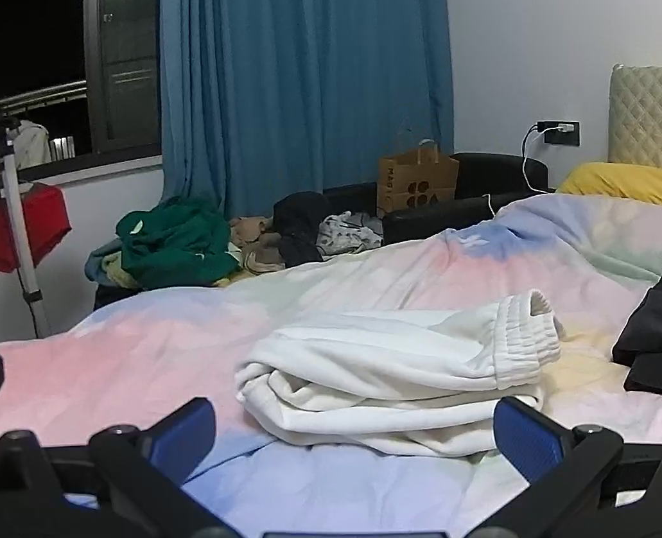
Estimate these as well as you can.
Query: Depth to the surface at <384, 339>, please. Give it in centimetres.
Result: ~47.8 cm
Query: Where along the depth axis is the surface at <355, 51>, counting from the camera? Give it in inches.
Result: ~78.2 in
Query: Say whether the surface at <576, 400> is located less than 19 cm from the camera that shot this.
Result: No
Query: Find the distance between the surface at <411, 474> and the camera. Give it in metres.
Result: ~0.385 m
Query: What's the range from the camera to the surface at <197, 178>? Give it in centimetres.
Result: ~184.7 cm
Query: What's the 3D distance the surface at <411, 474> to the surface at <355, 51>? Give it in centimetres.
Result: ~197.1 cm
